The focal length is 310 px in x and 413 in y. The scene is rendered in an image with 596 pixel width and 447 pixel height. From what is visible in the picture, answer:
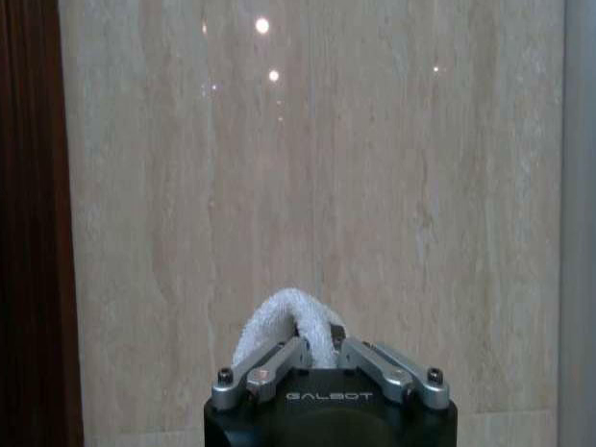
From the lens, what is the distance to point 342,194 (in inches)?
12.32

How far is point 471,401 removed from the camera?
31.5cm

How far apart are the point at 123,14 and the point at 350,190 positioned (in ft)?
0.85

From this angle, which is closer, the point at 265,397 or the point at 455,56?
the point at 265,397

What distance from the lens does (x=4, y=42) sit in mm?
298

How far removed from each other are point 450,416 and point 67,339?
33.9 centimetres

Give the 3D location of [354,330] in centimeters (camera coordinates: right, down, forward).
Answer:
(5.8, 8.1, 31.4)

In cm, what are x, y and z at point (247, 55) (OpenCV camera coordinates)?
(-4.9, -12.4, 31.1)

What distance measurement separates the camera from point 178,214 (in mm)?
312

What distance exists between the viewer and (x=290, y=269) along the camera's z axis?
313 mm

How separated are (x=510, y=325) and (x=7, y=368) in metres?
0.50

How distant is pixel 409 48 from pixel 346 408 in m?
0.28

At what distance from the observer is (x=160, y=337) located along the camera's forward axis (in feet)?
1.03

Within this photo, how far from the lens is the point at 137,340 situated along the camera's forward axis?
0.31 m

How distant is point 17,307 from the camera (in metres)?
0.30

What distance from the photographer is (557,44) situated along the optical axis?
31.2 centimetres

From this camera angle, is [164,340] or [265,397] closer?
[265,397]

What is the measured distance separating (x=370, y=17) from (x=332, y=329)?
243 mm

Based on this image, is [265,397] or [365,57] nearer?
[265,397]

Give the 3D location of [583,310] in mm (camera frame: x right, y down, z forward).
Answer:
(275, 63, 292)

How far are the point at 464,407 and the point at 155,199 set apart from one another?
0.35 m
